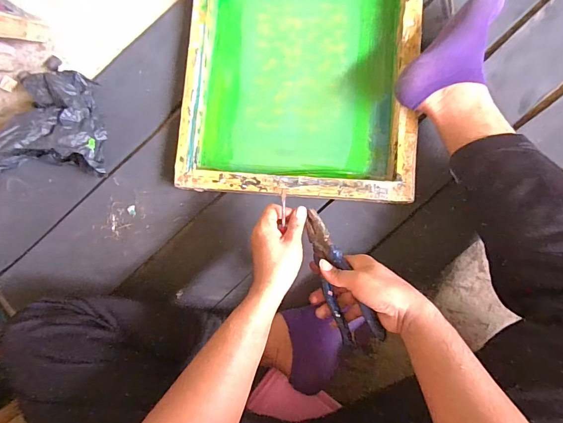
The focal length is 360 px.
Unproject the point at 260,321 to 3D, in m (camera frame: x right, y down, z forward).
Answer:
(-0.028, 0.141, 0.455)

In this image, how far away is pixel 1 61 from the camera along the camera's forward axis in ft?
2.149

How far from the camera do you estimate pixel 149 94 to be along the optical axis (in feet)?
2.349

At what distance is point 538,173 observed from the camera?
19.40 inches

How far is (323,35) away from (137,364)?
0.669 metres

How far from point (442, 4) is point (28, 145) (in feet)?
2.530

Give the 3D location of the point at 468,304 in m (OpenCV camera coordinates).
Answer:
(0.318, 0.159, 0.634)

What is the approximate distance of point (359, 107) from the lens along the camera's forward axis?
2.188 feet

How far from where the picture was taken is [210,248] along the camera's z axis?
2.195 feet

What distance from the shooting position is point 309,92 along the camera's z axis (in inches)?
26.86

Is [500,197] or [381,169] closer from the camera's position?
[500,197]

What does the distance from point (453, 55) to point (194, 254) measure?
21.44 inches

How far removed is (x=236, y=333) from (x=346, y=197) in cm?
29.7

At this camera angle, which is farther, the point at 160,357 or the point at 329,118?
the point at 329,118

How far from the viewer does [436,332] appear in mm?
406

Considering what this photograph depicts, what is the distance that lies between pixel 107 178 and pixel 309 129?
40.1 cm

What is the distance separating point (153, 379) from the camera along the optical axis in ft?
1.834

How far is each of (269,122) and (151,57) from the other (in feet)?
0.897

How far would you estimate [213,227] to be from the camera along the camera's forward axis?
670 millimetres

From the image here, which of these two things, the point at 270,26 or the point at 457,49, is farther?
the point at 270,26

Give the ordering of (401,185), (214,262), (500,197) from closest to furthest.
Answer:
(500,197)
(401,185)
(214,262)

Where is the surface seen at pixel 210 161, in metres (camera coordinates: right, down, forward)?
(-0.134, -0.093, 0.659)

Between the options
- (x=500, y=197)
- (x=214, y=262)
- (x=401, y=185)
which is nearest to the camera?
(x=500, y=197)
